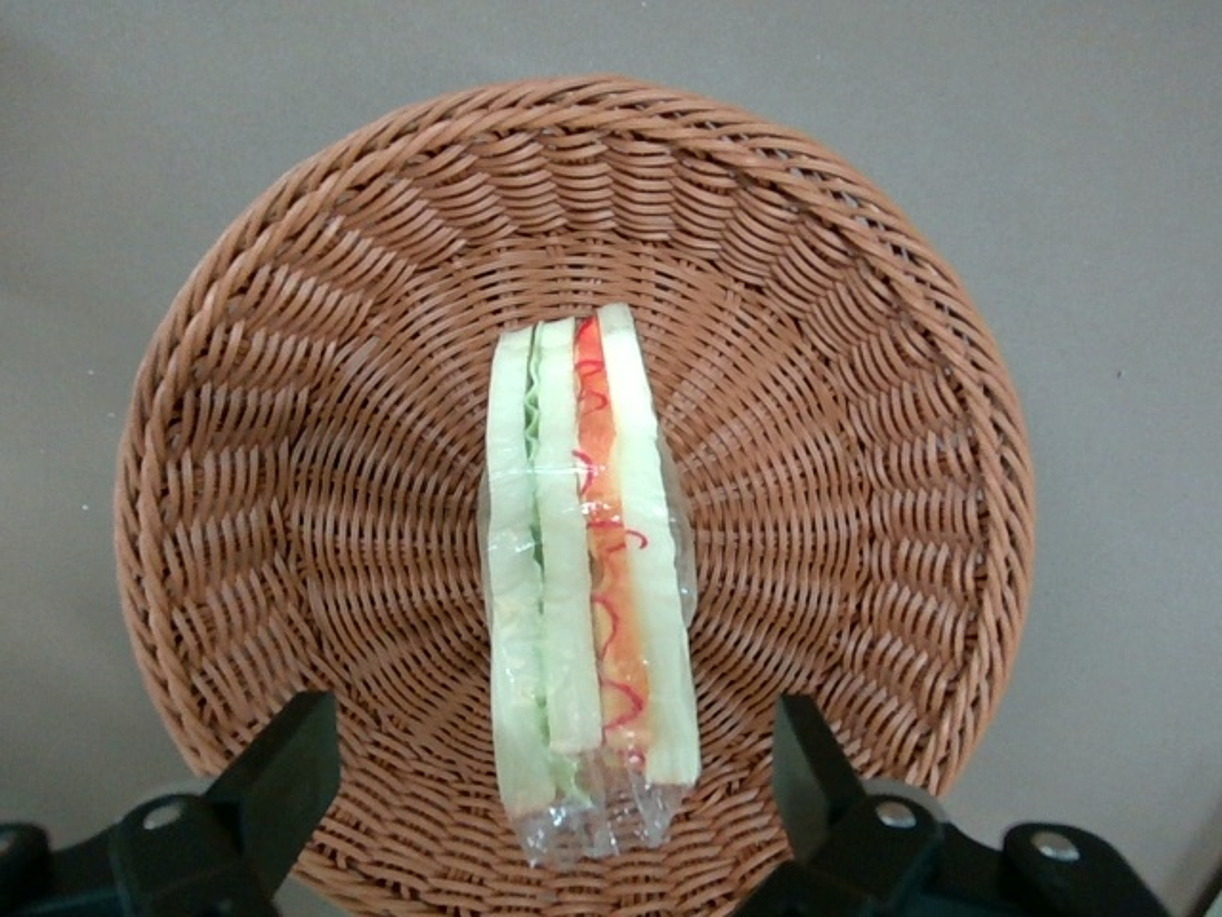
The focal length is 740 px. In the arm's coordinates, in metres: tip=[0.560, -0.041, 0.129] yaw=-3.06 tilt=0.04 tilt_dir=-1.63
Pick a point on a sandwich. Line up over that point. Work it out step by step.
Sandwich: at (581, 574)
Where the gripper would land: (562, 696)
Gap right in the picture ≈ 0.004 m
Gap up in the picture ≈ 0.024 m
Picture right, in the arm's axes = (cos(yaw), sin(yaw)) = (cos(-3.06), sin(-3.06)) = (-0.997, -0.082)
Picture up, in the arm's axes = (-sin(yaw), cos(yaw)) = (0.082, -0.997)
Move = gap right × picture right + gap up × picture up = 0.004 × (-0.997, -0.082) + 0.024 × (0.082, -0.997) = (-0.002, -0.024) m
Target = tip + move = (0.560, -0.041) + (-0.002, -0.024) = (0.558, -0.065) m
Distance to move = √((-0.002)² + (-0.024)²) = 0.024 m
Lined up before moving (within 0.02 m)? 0.024 ≥ 0.02, so no
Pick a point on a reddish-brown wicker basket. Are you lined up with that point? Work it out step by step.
Reddish-brown wicker basket: at (249, 478)
Where the gripper would land: (562, 696)
Gap right in the picture ≈ -0.116 m
Gap up in the picture ≈ 0.038 m
Picture right, in the arm's axes = (cos(yaw), sin(yaw)) = (cos(-3.06), sin(-3.06)) = (-0.997, -0.082)
Picture up, in the arm's axes = (-sin(yaw), cos(yaw)) = (0.082, -0.997)
Move = gap right × picture right + gap up × picture up = -0.116 × (-0.997, -0.082) + 0.038 × (0.082, -0.997) = (0.119, -0.028) m
Target = tip + move = (0.560, -0.041) + (0.119, -0.028) = (0.679, -0.069) m
Distance to move = √(0.119² + (-0.028)²) = 0.122 m
Lined up (within 0.02 m)? 0.122 ≥ 0.02, so no
